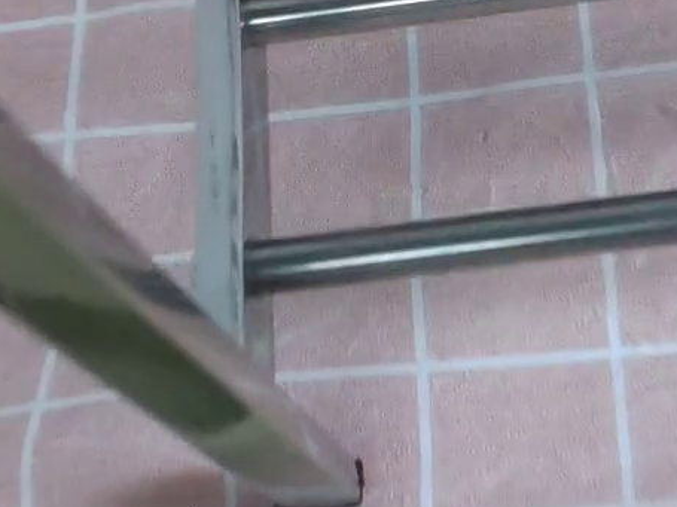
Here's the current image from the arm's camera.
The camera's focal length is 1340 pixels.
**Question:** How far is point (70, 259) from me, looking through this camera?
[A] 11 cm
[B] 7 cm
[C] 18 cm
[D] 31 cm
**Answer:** [C]

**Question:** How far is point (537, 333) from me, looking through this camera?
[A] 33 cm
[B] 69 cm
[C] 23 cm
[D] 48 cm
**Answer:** [A]

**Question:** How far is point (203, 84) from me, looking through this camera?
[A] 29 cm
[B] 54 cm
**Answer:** [A]

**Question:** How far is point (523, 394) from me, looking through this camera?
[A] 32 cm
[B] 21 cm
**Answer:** [A]

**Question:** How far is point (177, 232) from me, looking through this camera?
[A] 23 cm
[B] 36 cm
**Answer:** [B]

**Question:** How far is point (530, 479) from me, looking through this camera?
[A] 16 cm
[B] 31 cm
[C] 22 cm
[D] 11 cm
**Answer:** [B]

